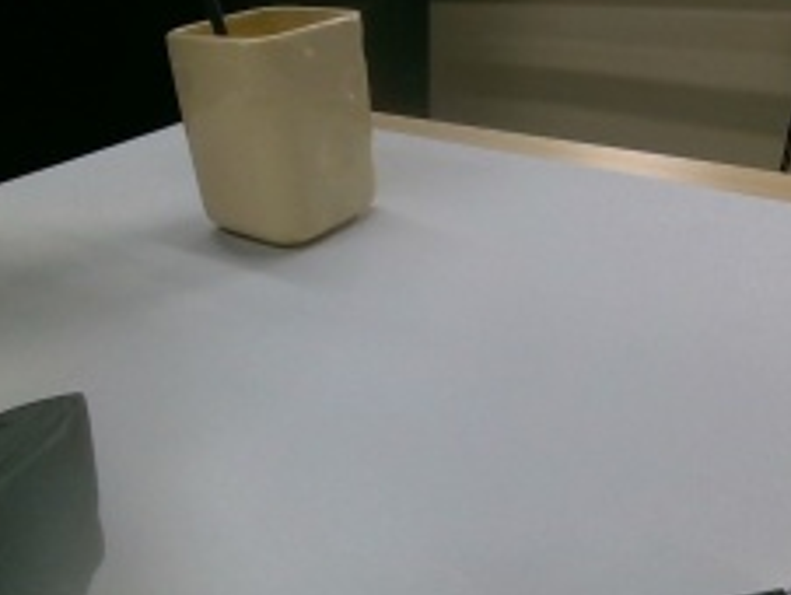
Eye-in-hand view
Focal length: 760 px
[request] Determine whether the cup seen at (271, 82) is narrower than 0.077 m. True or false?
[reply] False
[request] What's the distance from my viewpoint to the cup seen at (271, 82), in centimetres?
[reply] 37 cm
